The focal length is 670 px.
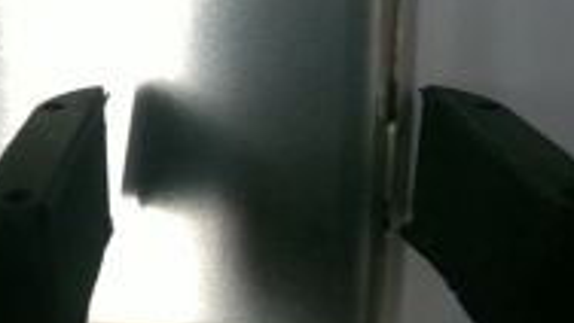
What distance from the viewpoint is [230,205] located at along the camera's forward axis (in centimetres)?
11.6

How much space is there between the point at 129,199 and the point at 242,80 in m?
0.029

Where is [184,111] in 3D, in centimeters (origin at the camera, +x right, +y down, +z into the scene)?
(-1.8, -0.9, 11.4)

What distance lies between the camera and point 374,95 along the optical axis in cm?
11.0

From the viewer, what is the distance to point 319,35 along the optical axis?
0.359ft

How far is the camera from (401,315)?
0.116 m

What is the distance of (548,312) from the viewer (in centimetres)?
7.3

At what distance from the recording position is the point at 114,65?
11.3cm

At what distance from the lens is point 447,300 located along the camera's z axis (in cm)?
11.5

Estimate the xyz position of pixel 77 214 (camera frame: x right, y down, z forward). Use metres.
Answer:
(-0.024, 0.006, 0.075)

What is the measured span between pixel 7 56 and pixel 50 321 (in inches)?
2.58

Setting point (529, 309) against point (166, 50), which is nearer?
point (529, 309)

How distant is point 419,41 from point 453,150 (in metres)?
0.029

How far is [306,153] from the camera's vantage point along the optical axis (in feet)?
0.370

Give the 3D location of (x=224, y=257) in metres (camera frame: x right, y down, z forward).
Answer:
(-0.011, 0.016, 0.117)

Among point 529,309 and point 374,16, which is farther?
point 374,16

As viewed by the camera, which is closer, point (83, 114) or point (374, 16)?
point (83, 114)

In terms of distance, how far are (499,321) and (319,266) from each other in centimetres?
4.2

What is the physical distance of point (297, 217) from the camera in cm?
11.5

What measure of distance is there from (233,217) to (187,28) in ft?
0.110

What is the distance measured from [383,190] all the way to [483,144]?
0.112 feet
